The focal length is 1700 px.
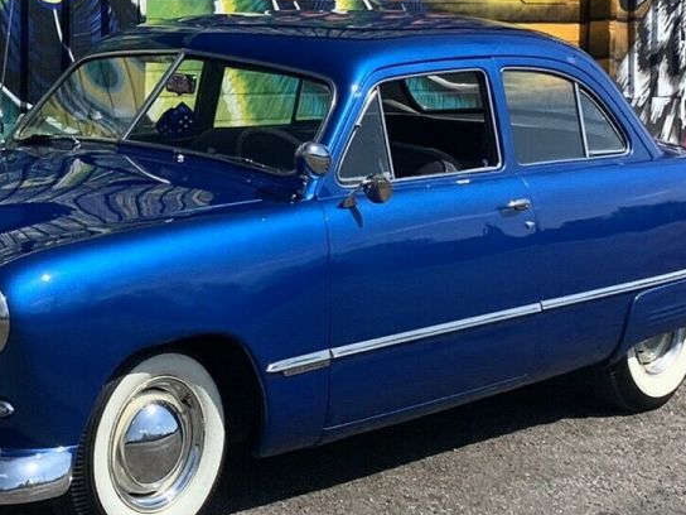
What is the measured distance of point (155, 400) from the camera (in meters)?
4.75

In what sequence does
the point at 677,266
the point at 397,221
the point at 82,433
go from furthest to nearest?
the point at 677,266 > the point at 397,221 > the point at 82,433

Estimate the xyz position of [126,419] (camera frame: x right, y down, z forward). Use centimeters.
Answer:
(-59, 45, 466)

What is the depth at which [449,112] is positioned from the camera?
5918 mm

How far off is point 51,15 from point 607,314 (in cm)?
402

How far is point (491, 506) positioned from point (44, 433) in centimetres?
170

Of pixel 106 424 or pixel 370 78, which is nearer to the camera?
pixel 106 424

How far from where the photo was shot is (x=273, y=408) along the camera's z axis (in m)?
4.98

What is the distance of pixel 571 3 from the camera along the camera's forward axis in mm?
12704

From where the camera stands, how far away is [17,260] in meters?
4.38

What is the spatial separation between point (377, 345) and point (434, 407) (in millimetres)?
462

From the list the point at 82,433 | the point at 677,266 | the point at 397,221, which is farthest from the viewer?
the point at 677,266

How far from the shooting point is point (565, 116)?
6.27 meters

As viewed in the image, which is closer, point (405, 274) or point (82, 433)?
point (82, 433)

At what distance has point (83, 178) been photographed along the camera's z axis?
5.19m

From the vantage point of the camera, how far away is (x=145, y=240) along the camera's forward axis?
4624mm

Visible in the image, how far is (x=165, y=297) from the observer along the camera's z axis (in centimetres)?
461

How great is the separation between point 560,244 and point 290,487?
125 cm

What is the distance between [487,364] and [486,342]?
3.5 inches

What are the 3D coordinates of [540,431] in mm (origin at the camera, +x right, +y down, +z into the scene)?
(733, 647, 6486)

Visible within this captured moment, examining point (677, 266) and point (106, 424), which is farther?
point (677, 266)

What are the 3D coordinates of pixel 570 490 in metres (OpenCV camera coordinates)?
(0.74, 0.77, 5.73)

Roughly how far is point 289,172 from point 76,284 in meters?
1.05
